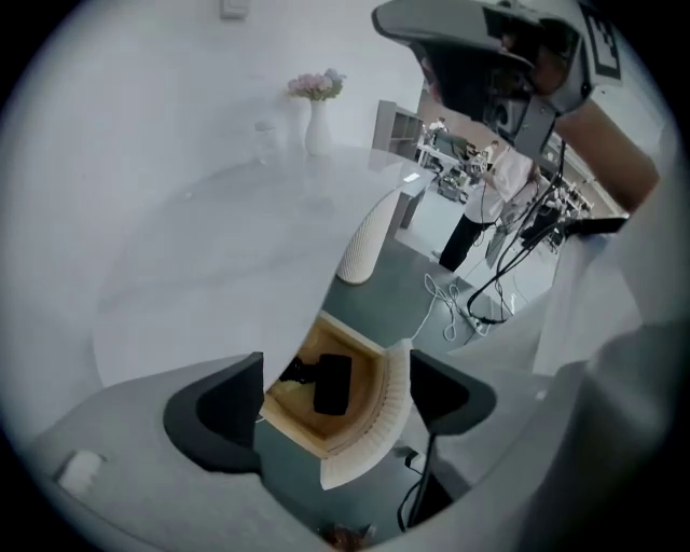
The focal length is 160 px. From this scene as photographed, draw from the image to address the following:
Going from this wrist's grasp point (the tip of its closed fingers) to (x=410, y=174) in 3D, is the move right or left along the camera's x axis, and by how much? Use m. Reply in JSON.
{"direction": "right", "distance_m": 0.258}

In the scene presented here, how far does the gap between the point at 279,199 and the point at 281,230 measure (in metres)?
0.118

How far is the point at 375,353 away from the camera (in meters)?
0.316

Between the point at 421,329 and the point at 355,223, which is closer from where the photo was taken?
the point at 355,223

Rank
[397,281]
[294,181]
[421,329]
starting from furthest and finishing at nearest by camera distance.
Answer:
[397,281] > [421,329] > [294,181]

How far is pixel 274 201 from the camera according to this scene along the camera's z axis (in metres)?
0.348

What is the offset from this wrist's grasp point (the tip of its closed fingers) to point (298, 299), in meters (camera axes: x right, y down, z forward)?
(-0.066, -0.019, 0.100)

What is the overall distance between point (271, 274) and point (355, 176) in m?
0.417

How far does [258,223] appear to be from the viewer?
11.58 inches

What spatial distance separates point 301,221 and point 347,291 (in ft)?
2.676

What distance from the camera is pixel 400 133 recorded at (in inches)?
43.63

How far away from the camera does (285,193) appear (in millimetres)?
370

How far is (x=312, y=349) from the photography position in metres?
0.385

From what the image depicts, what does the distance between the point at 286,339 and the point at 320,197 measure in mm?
322

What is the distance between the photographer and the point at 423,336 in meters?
0.939

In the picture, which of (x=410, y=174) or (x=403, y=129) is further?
(x=403, y=129)

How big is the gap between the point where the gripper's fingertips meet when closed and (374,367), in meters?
0.284

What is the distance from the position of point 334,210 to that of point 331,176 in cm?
19.9

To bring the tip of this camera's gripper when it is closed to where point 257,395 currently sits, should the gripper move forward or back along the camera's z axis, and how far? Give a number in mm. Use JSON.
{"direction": "back", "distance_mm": 22}

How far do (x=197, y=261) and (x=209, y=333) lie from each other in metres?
0.142

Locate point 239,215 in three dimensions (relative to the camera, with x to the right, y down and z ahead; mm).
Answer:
(-221, -127, 308)

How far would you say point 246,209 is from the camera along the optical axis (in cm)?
32.0

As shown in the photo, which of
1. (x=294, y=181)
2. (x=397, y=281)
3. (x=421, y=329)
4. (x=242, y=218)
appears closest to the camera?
(x=242, y=218)

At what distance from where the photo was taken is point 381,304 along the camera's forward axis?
1043mm

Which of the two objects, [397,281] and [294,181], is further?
[397,281]

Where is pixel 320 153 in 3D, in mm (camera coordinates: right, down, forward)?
(-86, -480, 562)

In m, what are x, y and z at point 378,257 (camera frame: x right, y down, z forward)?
(0.295, -0.132, 1.283)
